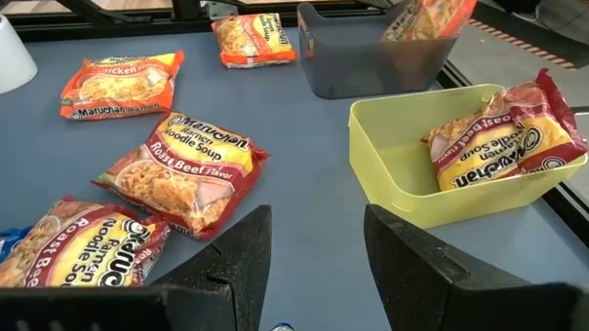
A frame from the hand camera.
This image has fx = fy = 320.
Do you think the spot at pixel (x=381, y=54) or the spot at pixel (x=41, y=174) is closer to the camera? The spot at pixel (x=41, y=174), by the look of it.
does the spot at pixel (x=184, y=203) exceed 410 mm in distance from the camera
Return a boolean. False
From the camera's point of view, is the spot at pixel (x=354, y=41) more than 200 mm away? Return a boolean. True
